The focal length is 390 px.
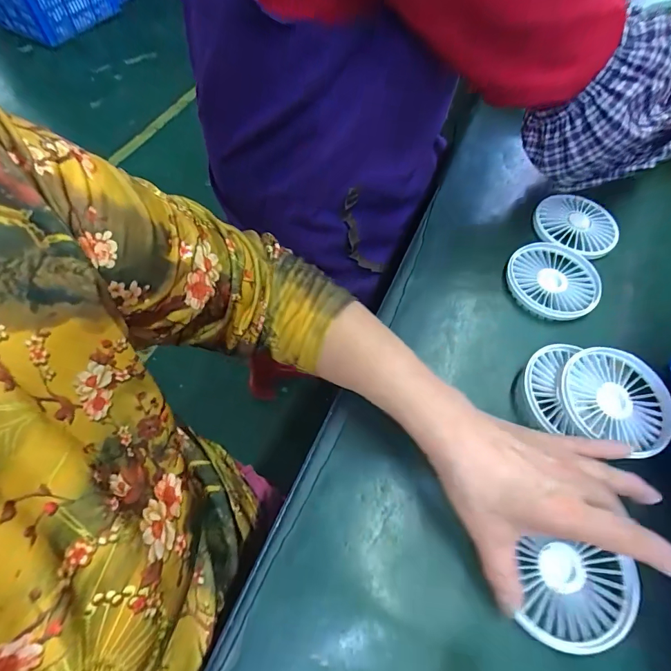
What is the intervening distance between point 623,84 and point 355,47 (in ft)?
0.717

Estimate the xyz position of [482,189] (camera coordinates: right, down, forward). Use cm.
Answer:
(17.7, -17.5, 45.8)

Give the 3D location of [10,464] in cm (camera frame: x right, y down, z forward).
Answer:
(-12.9, 5.1, 15.9)

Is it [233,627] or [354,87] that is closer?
[233,627]

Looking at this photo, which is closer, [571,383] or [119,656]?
[119,656]

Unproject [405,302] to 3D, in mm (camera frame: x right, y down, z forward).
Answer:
(70, -33, 384)

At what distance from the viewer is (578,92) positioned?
1.041 ft

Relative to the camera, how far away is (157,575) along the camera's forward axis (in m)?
0.207

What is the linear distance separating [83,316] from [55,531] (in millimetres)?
94

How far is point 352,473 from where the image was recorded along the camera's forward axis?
300 mm

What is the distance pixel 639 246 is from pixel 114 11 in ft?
6.581

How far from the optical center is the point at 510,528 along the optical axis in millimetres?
238

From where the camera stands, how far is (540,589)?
0.260 m

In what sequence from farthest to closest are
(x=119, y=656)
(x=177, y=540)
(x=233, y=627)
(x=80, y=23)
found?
(x=80, y=23) > (x=233, y=627) > (x=177, y=540) > (x=119, y=656)

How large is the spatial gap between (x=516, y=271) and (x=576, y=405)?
0.479ft

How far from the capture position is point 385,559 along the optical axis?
0.276 metres

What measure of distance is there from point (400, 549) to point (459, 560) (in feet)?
0.137

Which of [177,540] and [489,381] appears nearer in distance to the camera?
[177,540]

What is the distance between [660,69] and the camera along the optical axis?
29.8 centimetres

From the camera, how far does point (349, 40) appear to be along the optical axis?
1.036 feet

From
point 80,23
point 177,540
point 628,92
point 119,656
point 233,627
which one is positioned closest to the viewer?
point 119,656

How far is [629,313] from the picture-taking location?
385 millimetres

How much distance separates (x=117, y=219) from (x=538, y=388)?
32.5 centimetres
